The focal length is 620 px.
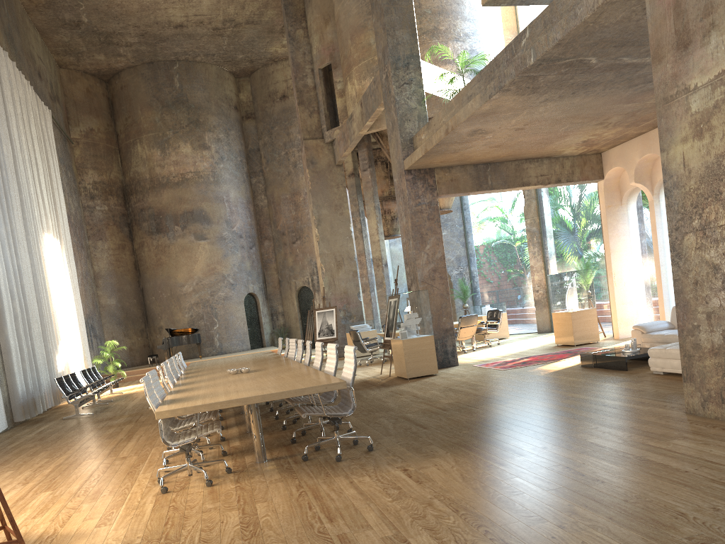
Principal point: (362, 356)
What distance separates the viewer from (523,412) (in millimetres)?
6810

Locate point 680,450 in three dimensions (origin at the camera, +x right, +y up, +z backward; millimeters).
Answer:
(2365, -700, -4635)

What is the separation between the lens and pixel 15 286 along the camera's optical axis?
12900 millimetres

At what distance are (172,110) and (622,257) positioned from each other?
58.7 ft

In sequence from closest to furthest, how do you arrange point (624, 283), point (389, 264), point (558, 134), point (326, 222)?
point (558, 134), point (624, 283), point (326, 222), point (389, 264)

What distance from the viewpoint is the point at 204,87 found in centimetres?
2396

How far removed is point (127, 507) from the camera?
5.14 meters

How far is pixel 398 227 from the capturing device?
21217mm

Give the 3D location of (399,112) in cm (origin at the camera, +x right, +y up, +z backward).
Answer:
(70, 459, -1175)

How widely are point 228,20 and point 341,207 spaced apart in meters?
8.23

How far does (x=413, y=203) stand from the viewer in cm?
1188

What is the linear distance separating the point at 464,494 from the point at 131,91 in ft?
79.2

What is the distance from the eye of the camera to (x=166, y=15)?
20.1 m

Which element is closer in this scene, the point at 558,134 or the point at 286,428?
the point at 286,428

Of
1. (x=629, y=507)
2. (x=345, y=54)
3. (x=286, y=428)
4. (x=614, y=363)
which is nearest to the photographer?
(x=629, y=507)

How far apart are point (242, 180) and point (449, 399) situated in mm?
19532

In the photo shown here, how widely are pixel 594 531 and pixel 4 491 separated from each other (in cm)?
580

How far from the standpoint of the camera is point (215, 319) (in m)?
24.2

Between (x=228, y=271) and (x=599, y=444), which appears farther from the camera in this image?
(x=228, y=271)

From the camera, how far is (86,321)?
20.5 meters

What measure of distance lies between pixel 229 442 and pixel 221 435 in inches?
6.6

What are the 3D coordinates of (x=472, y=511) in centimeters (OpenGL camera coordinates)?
(70, -98, -393)

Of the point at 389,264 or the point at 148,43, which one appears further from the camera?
the point at 389,264
